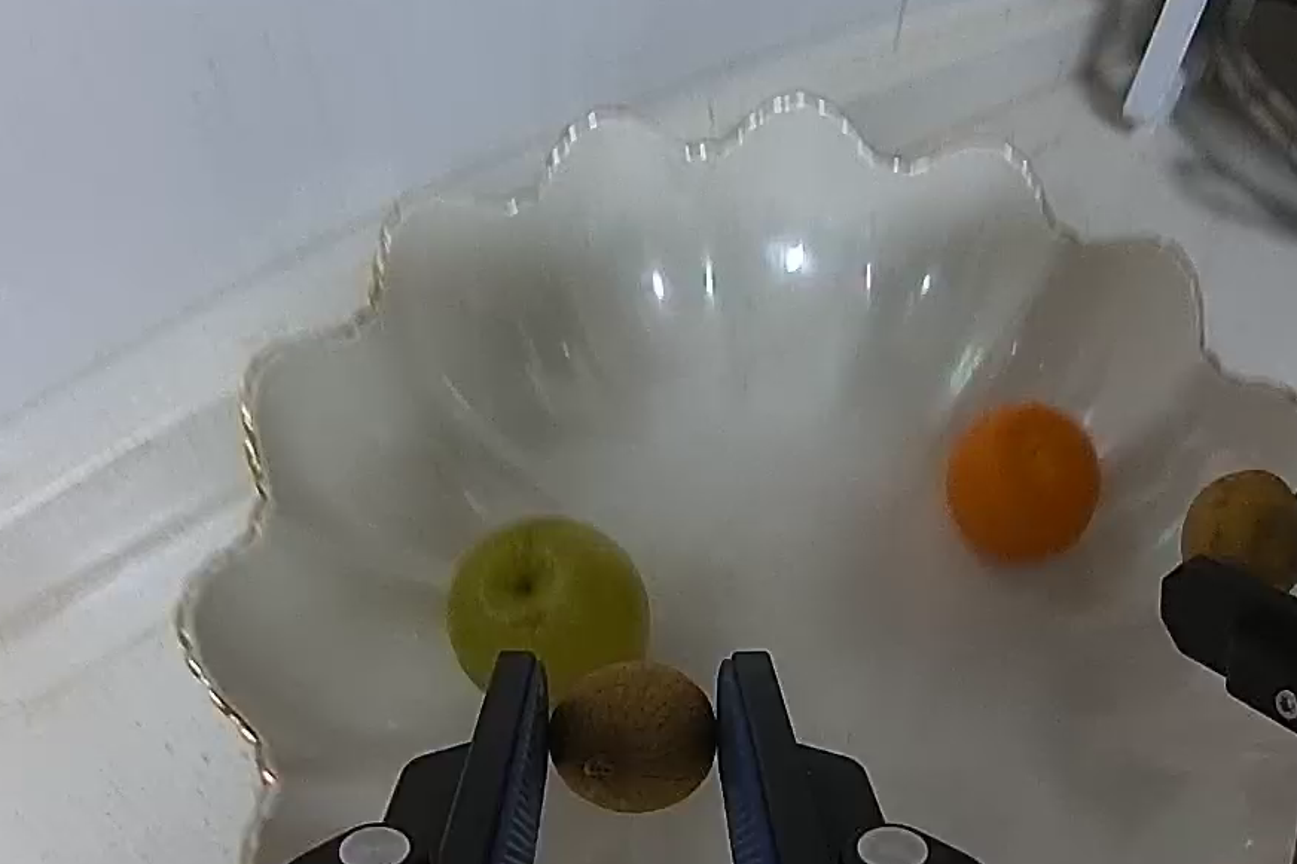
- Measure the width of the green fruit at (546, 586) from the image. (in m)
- I'd put it at 0.046 m.
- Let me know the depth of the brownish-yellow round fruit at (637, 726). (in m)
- About 0.115 m.
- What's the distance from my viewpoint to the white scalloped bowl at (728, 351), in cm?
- Roughly 28.3 cm.
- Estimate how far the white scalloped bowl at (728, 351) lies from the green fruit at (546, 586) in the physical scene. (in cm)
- Straight line: 11.2 cm.
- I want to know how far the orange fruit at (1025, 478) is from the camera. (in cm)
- I'd say 22.9 cm.
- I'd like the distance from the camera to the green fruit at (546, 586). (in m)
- Maybe 0.202 m.
